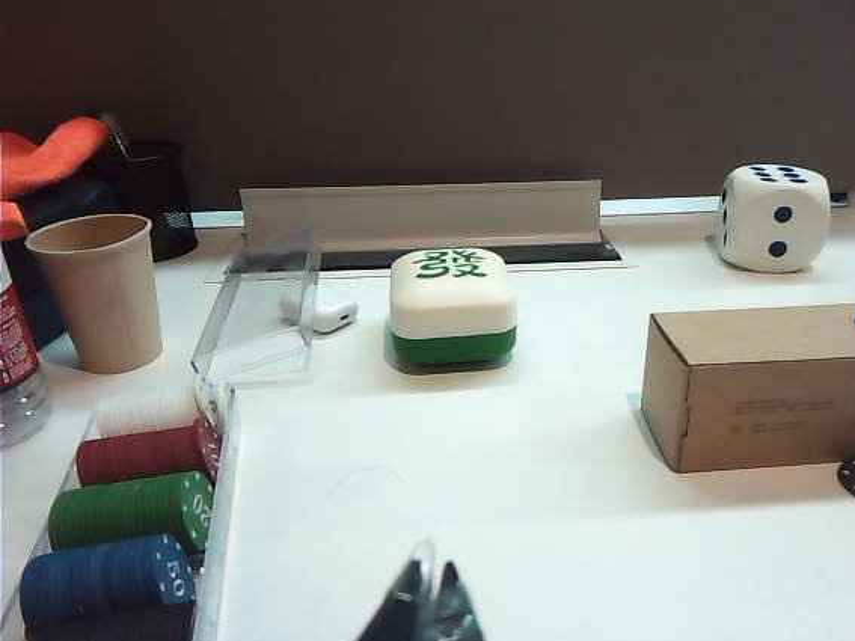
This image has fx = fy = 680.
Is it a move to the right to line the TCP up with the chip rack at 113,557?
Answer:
No
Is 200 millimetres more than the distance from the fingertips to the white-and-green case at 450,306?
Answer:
No
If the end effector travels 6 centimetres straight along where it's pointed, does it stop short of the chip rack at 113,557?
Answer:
Yes
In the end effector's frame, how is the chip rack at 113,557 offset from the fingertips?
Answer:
141 millimetres left, 133 millimetres down, 123 millimetres forward
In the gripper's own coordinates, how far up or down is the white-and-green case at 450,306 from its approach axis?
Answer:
135 millimetres down
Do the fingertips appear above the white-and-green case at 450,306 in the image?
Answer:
No
